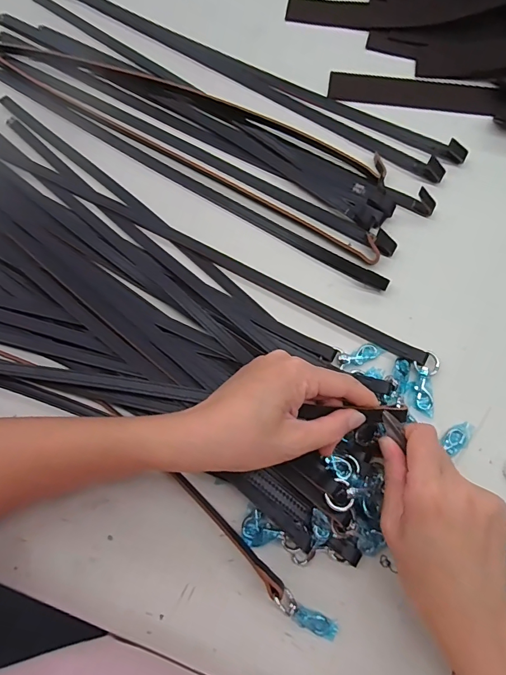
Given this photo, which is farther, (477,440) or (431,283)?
(431,283)

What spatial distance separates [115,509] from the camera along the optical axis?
1.114ft

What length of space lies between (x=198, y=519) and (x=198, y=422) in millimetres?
116

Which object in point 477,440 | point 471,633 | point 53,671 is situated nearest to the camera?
point 471,633

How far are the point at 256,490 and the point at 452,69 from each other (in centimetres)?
46.9

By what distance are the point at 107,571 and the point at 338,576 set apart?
180mm

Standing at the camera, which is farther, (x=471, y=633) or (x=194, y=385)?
(x=194, y=385)

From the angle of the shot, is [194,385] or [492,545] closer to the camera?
[492,545]

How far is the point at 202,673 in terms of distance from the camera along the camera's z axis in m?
0.30

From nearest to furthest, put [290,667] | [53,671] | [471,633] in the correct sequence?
[471,633], [53,671], [290,667]

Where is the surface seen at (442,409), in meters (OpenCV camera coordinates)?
(0.163, 0.061, 0.338)

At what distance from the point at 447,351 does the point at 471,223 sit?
5.10 inches

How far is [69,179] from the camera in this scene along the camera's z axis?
0.43m

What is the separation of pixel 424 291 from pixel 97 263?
11.85 inches

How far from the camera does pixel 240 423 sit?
259mm

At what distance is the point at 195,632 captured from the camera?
12.23 inches

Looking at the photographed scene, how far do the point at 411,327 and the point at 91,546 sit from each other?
32.3 centimetres

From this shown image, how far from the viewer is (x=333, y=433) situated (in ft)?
0.91

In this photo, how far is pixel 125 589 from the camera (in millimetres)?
324

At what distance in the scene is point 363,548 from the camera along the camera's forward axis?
0.30m

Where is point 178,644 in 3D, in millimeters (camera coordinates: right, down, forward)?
(-54, 228, 309)

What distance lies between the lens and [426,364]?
345 mm

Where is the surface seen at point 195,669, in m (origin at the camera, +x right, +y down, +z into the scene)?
(-0.041, 0.243, 0.303)
